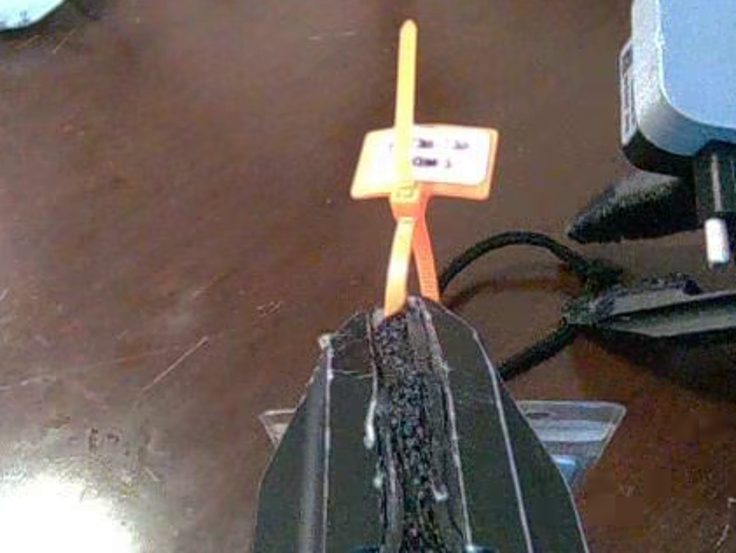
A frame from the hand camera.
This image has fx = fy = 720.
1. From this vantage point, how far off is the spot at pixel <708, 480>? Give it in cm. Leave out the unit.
23.7
